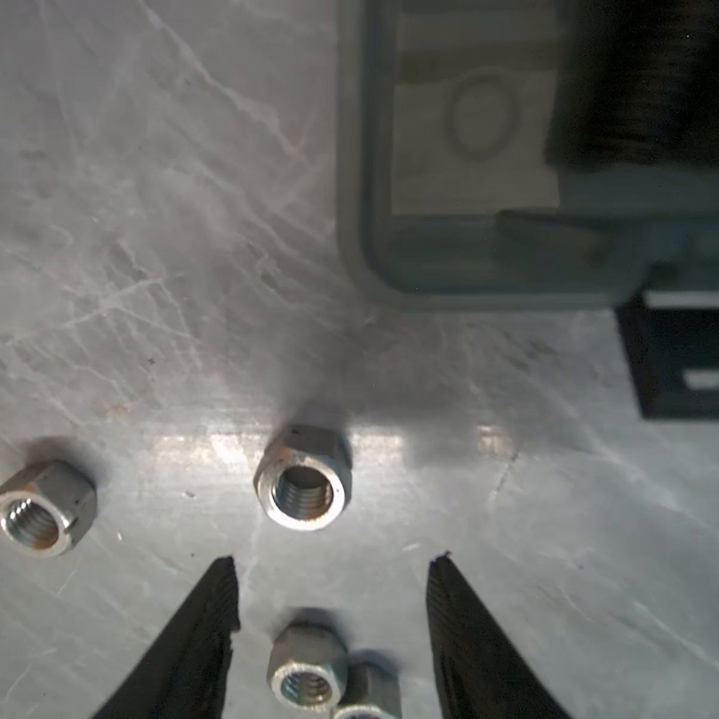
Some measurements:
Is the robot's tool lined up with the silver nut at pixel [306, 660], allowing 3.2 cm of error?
No.
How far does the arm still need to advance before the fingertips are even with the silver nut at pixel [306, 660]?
0.012 m ahead.
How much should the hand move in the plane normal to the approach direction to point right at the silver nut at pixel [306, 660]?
Move the gripper 0.009 m to the left and 0.053 m down.
